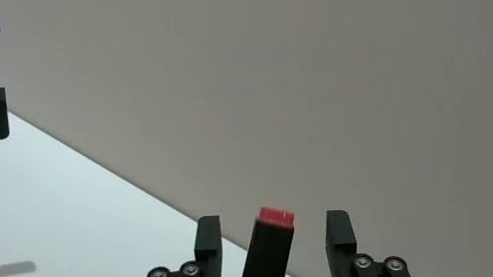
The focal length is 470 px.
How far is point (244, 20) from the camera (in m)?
0.33
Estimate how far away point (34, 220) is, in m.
0.35
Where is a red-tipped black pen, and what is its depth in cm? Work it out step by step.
Pixel: (266, 258)
Edge pixels: (244, 268), (285, 276)
Size in pixels = √((285 − 244)² + (276 − 268)²) = 42 px
Physical size ≈ 1.2 cm
Distance from the camera = focal length × physical size ÷ size in pixels = 470 × 1.2 ÷ 42 = 13.4 cm
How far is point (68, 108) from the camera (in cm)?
45.1
